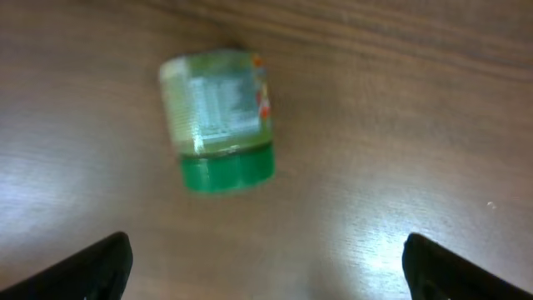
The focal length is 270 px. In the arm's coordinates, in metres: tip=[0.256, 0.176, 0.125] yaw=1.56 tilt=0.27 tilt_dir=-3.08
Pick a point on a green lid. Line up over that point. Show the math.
Green lid: at (231, 172)
Going straight down, the gripper lands at: (267, 184)
Offset right in the picture: about -0.021 m
Offset up in the picture: about 0.010 m
Picture right, in the arm's axes = (cos(yaw), sin(yaw)) = (cos(1.56), sin(1.56)) = (0.011, 1.000)
Picture up, in the arm's axes = (-sin(yaw), cos(yaw)) = (-1.000, 0.011)
Move = offset right * picture right + offset up * picture up = -0.021 * (0.011, 1.000) + 0.010 * (-1.000, 0.011) = (-0.010, -0.021) m
Target = tip + move = (0.256, 0.176) + (-0.010, -0.021) = (0.246, 0.155) m
Length of the move = sqrt((-0.010)^2 + (-0.021)^2) = 0.023 m
Lined up before the move (within 0.02 m)? 0.023 >= 0.02, so no
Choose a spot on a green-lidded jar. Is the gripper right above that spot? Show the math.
Green-lidded jar: at (213, 82)
Going straight down, the gripper lands at: (267, 184)
Offset right in the picture: about -0.031 m
Offset up in the picture: about 0.063 m
Picture right, in the arm's axes = (cos(yaw), sin(yaw)) = (cos(1.56), sin(1.56)) = (0.011, 1.000)
Picture up, in the arm's axes = (-sin(yaw), cos(yaw)) = (-1.000, 0.011)
Move = offset right * picture right + offset up * picture up = -0.031 * (0.011, 1.000) + 0.063 * (-1.000, 0.011) = (-0.063, -0.030) m
Target = tip + move = (0.256, 0.176) + (-0.063, -0.030) = (0.193, 0.146) m
Length of the move = sqrt((-0.063)^2 + (-0.030)^2) = 0.070 m
Lined up (within 0.02 m)? 0.070 >= 0.02, so no
